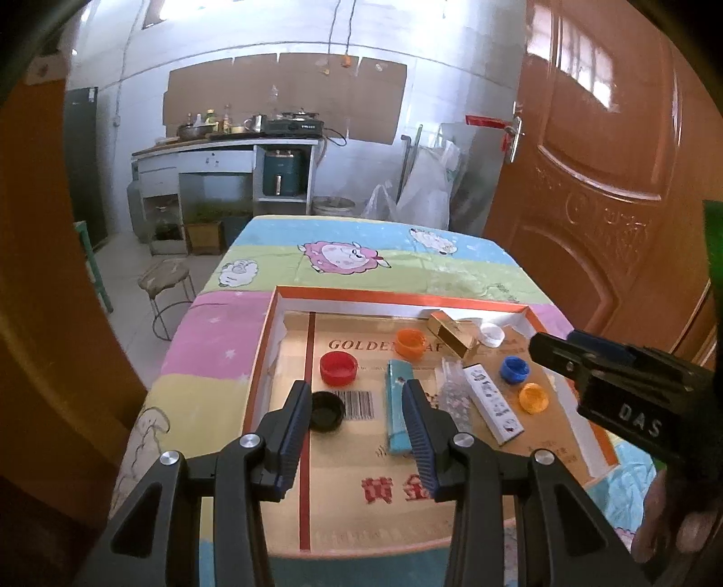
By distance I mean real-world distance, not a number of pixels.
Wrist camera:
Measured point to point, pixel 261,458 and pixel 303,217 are 51 centimetres apart.
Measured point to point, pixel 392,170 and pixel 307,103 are 80 centimetres apart.
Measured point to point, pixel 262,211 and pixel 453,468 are 173 centimetres apart.
